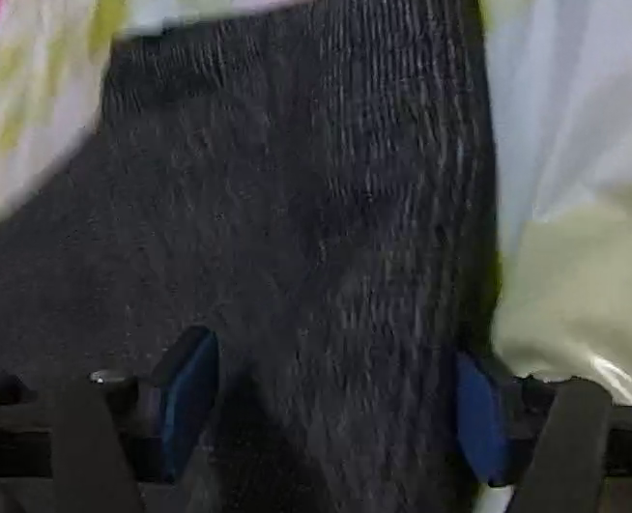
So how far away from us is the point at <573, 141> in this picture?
roughly 5.4 inches
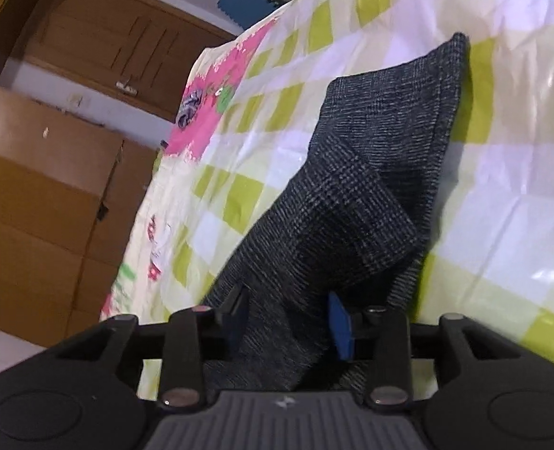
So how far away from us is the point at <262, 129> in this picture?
roughly 15.8 inches
